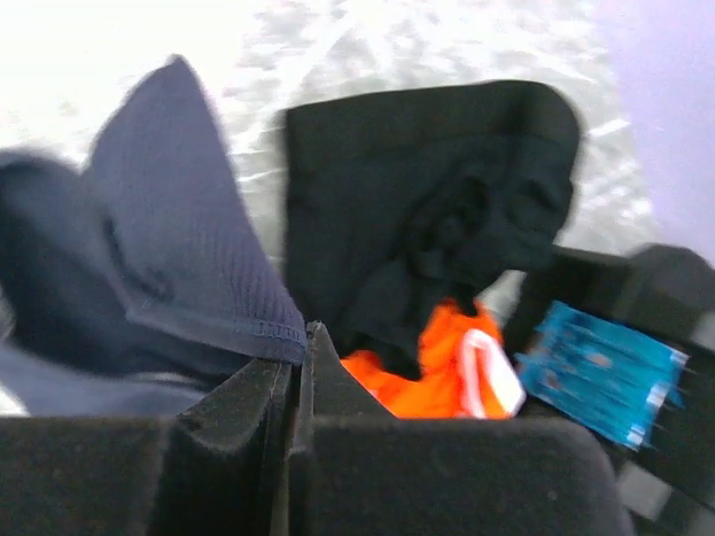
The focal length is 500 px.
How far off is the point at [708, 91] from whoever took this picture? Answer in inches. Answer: 15.3 in
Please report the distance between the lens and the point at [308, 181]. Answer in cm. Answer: 30.4 cm
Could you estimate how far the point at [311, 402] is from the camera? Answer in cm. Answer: 8.3 cm
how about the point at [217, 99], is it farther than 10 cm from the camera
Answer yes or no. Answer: Yes
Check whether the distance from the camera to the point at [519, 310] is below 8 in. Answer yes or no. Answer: No
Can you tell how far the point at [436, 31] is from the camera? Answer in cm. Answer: 34.3 cm
